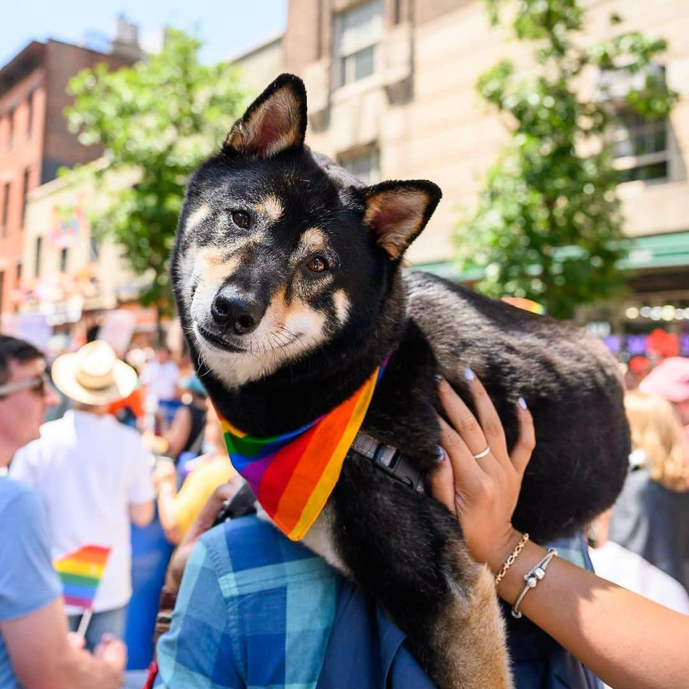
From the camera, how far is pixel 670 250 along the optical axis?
10828mm

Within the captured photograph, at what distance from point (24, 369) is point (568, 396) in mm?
2437

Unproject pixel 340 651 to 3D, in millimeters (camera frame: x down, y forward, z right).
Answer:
(686, 1493, -9)

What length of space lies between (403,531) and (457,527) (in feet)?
0.45

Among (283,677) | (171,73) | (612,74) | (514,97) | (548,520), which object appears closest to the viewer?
(283,677)

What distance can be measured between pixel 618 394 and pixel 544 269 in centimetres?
696

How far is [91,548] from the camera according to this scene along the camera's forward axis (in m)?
3.36

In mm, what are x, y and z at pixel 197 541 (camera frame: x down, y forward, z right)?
(495, 1679, -370)

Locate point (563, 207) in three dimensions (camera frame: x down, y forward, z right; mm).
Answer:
(-1811, 8797, 2879)

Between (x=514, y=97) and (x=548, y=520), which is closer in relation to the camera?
(x=548, y=520)

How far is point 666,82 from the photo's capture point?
10.5 metres

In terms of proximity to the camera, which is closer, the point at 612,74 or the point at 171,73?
the point at 612,74

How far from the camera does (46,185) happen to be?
29.0m

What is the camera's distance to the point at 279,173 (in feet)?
5.94

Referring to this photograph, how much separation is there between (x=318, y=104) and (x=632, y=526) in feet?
47.6

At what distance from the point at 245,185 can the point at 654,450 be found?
3.48 metres

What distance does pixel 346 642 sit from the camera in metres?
1.51

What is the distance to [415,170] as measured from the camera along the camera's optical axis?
587 inches

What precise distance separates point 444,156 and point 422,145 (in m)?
0.71

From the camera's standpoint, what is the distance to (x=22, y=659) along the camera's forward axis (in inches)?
88.2

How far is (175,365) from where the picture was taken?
411 inches

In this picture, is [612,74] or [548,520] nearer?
[548,520]

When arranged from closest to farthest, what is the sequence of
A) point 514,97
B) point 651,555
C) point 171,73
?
point 651,555 → point 514,97 → point 171,73
